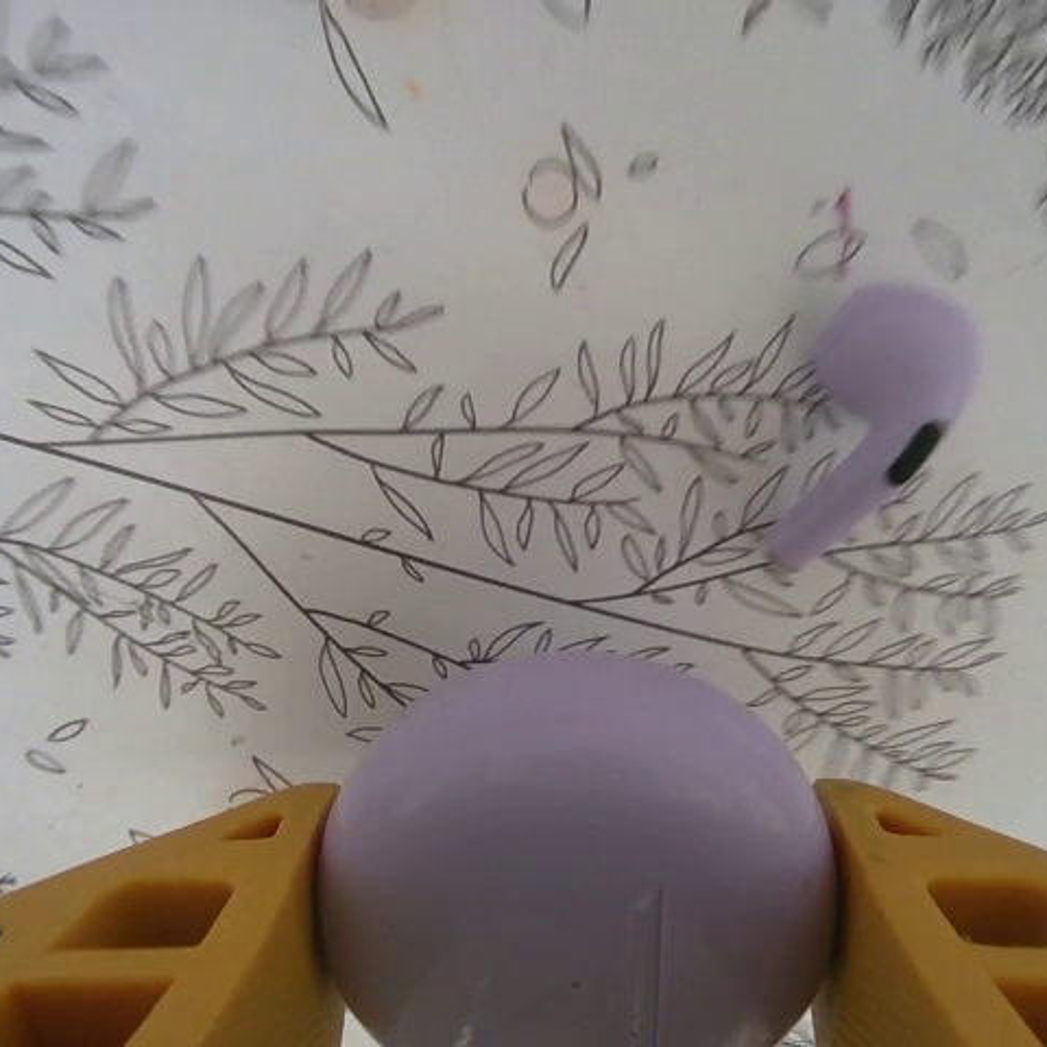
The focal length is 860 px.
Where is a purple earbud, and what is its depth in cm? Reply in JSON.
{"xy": [899, 358], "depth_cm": 8.8}
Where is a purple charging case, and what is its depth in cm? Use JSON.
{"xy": [579, 838], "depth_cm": 7.0}
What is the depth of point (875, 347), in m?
0.09
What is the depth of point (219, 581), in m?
0.10
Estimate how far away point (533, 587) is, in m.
0.10
